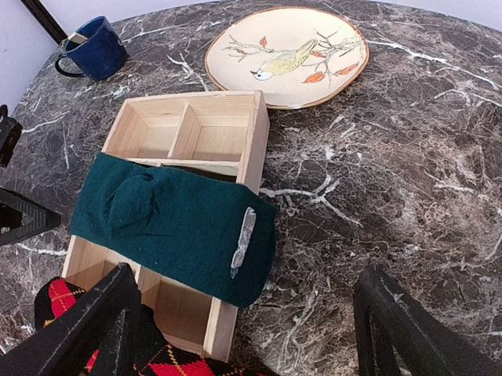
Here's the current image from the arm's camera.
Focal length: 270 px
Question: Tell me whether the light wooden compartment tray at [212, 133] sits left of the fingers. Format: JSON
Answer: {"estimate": true}

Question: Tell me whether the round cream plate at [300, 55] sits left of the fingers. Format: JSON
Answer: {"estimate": false}

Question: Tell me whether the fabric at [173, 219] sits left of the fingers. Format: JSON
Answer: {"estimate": true}

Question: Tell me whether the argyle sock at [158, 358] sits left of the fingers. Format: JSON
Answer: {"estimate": true}

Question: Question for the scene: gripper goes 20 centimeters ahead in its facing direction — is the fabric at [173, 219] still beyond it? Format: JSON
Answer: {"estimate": false}

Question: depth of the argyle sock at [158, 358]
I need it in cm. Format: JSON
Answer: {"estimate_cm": 13.9}

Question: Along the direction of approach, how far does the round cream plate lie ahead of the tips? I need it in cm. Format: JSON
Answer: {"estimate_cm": 29.5}

